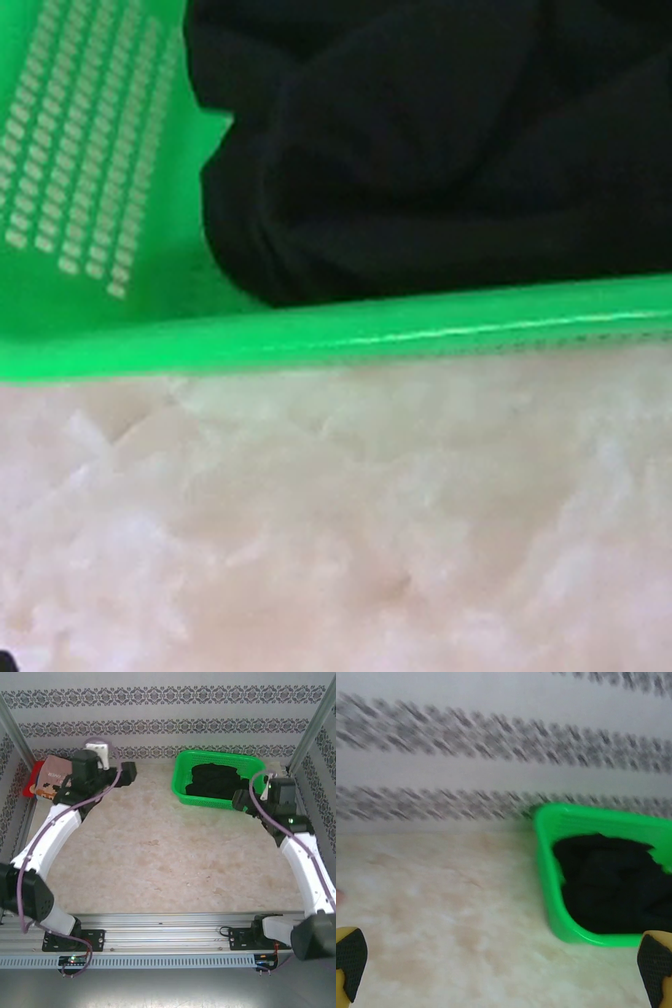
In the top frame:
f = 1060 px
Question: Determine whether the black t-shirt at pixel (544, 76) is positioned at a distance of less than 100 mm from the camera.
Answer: No.

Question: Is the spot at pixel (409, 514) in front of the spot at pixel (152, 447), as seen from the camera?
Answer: Yes.

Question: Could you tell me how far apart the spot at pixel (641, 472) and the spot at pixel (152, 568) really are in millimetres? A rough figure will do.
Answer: roughly 188 mm

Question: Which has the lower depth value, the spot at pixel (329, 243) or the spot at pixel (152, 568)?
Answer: Going with the spot at pixel (329, 243).

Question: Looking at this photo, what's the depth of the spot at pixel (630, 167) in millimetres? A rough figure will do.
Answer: The depth is 301 mm.

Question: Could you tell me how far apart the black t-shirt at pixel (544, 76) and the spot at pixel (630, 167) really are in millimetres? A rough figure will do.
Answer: Roughly 43 mm in a straight line.

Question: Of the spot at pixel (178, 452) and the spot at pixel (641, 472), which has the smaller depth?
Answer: The spot at pixel (641, 472) is nearer.

